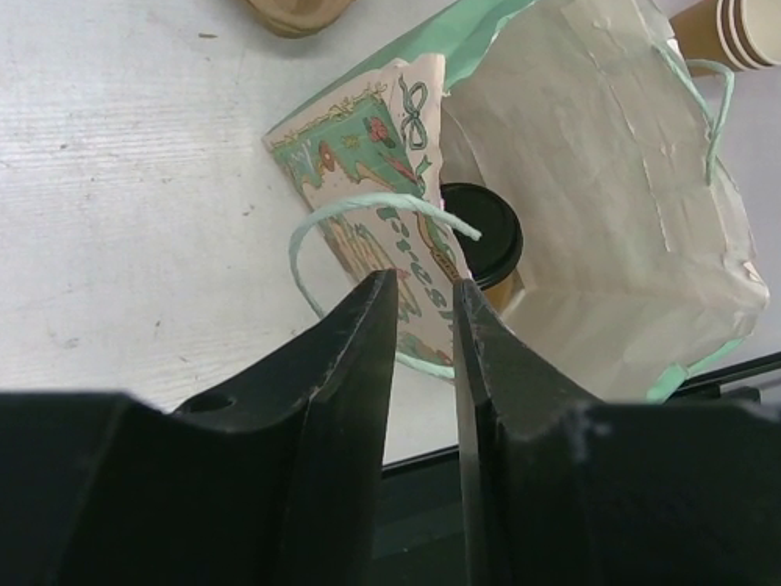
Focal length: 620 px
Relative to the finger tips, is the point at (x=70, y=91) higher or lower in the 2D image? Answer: Higher.
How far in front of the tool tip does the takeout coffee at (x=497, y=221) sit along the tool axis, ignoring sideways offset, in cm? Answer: About 18.5 cm.
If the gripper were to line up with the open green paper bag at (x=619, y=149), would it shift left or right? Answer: Right.
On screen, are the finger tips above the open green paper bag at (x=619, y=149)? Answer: No.
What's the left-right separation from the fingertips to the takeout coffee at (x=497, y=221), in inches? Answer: 1.5 in right.
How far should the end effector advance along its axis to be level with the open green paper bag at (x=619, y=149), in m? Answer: About 0.175 m.
